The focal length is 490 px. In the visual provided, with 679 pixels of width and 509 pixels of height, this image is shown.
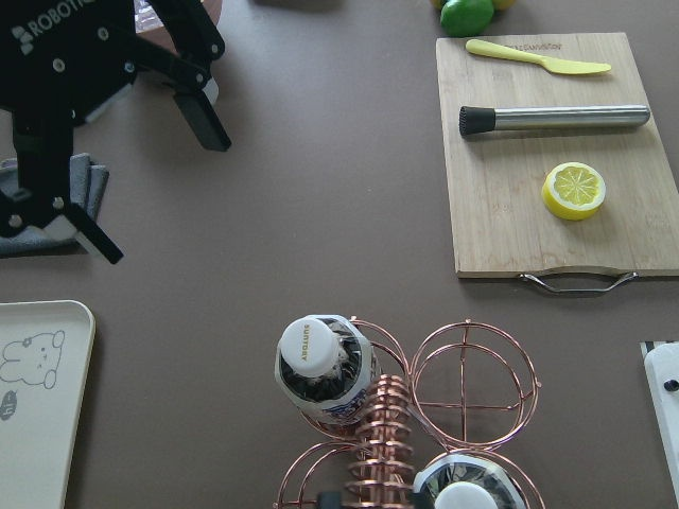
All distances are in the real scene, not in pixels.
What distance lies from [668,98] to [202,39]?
1.901 feet

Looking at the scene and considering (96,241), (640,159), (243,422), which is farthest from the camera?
(640,159)

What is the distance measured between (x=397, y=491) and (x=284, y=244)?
0.30 m

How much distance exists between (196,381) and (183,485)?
9.2 cm

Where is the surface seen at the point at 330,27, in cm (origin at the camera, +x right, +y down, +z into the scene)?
(-1.3, -31.6, 67.6)

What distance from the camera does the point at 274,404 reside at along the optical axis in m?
0.47

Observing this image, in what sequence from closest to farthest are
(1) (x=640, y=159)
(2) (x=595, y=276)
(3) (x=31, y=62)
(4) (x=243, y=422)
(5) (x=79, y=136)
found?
(3) (x=31, y=62) → (4) (x=243, y=422) → (2) (x=595, y=276) → (1) (x=640, y=159) → (5) (x=79, y=136)

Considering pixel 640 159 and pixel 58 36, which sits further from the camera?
pixel 640 159

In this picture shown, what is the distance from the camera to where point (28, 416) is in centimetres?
47.3

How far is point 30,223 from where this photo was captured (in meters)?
0.21

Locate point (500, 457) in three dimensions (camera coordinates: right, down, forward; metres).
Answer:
(0.130, 0.163, 0.401)

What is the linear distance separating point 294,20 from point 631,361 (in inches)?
23.16

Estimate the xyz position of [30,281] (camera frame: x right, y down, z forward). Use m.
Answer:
(-0.338, 0.026, 0.537)

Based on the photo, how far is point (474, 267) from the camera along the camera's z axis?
49.7 centimetres

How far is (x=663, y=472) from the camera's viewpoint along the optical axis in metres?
0.42

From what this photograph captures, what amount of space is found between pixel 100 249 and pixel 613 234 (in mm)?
483

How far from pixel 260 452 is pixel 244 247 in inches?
8.32

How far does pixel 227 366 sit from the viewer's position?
0.48 meters

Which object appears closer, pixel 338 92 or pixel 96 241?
pixel 96 241

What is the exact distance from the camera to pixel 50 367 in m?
0.49

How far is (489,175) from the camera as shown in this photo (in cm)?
54.6

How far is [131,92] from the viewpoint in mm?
646
